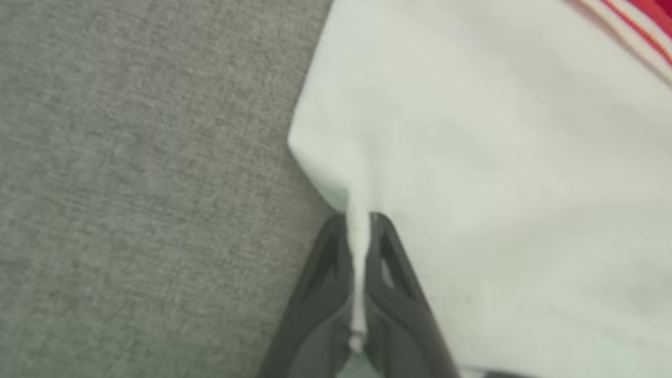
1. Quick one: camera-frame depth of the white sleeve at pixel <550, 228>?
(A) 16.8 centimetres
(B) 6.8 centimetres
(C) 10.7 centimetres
(C)
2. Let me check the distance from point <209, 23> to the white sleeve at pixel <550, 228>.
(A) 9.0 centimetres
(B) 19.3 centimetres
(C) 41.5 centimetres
(A)
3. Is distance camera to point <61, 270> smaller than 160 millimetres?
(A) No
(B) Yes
(B)
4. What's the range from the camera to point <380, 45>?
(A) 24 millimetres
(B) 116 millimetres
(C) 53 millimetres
(B)
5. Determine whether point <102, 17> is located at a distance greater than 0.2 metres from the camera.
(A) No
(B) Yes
(A)
